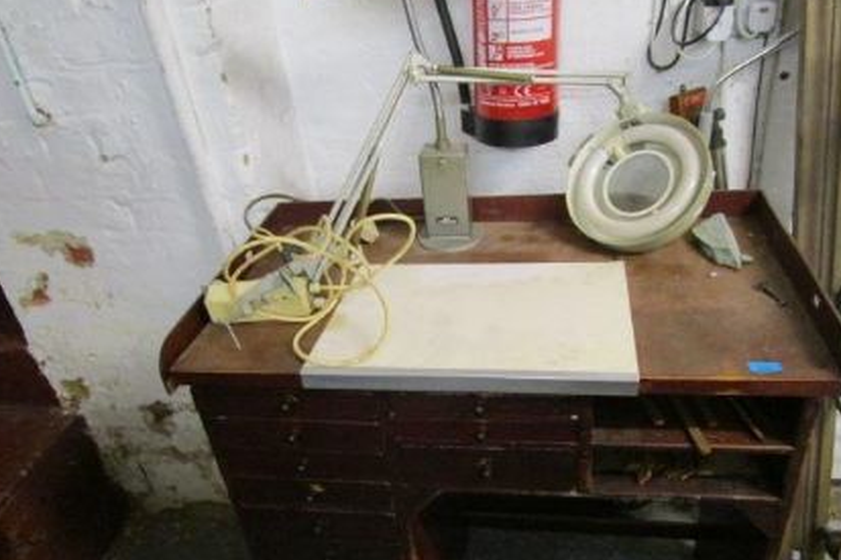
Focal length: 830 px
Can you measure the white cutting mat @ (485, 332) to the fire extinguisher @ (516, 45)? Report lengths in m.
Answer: Approximately 0.511 meters.
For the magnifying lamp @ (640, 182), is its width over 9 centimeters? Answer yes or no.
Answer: Yes.
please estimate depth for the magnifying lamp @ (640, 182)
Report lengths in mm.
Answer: Approximately 1379 millimeters.
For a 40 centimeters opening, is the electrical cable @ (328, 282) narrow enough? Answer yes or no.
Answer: Yes.
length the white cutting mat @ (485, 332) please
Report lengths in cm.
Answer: Approximately 45.3 centimeters.
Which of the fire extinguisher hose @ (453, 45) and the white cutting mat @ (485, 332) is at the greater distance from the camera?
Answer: The fire extinguisher hose.
